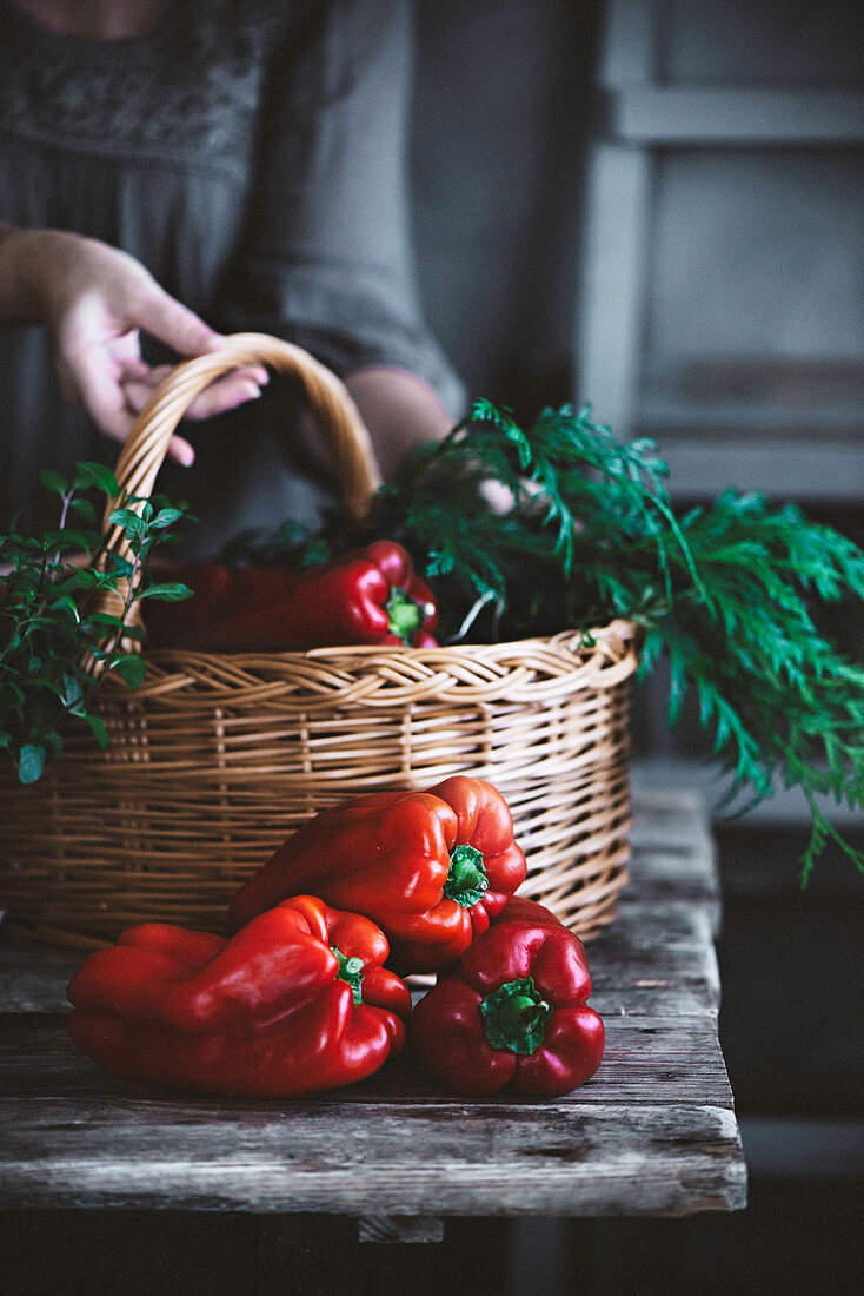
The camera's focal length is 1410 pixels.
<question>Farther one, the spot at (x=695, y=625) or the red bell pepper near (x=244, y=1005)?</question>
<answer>the spot at (x=695, y=625)</answer>
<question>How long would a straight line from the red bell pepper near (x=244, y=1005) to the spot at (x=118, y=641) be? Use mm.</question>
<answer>187 millimetres</answer>
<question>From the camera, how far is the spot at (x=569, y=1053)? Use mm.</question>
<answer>609 millimetres</answer>
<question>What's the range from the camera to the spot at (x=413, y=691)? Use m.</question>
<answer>0.674 metres</answer>
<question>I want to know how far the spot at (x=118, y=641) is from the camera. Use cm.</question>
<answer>67.7 centimetres</answer>
